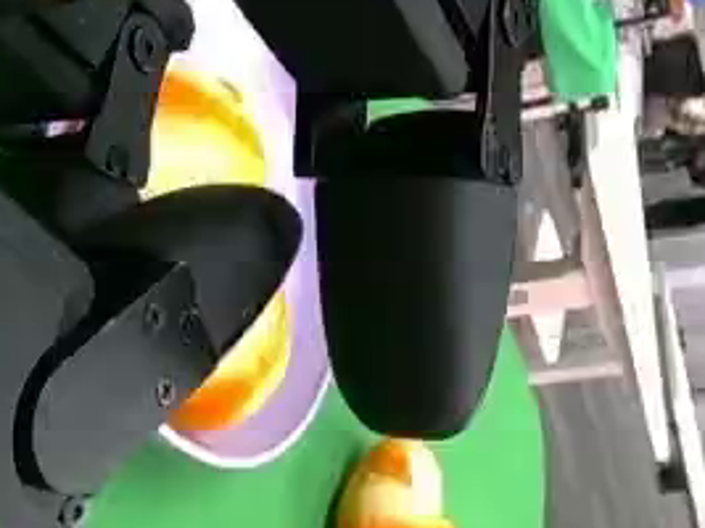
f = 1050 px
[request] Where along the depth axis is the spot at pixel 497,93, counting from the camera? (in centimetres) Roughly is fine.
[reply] 14 centimetres
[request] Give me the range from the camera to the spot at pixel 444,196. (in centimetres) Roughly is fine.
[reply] 13 centimetres
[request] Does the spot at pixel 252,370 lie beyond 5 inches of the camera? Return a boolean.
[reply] true
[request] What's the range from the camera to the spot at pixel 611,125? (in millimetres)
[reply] 1530 millimetres
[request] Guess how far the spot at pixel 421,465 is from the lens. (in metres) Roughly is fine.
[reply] 0.43 metres
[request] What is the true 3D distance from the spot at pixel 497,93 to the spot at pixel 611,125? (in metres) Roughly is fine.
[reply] 1.45 metres
